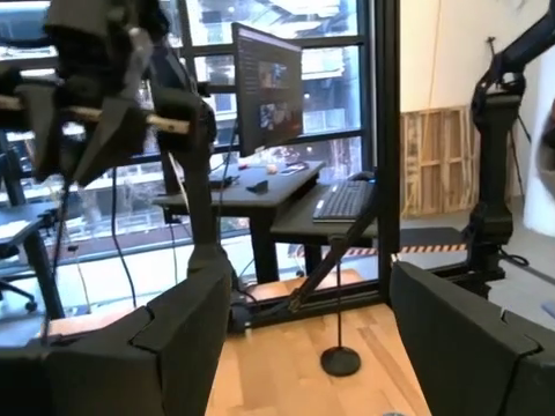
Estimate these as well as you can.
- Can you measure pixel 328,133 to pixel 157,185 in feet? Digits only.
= 5.5
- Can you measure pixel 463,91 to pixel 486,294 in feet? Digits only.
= 10.2
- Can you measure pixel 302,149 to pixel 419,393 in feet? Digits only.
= 10.2
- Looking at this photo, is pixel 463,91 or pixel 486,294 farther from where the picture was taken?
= pixel 463,91
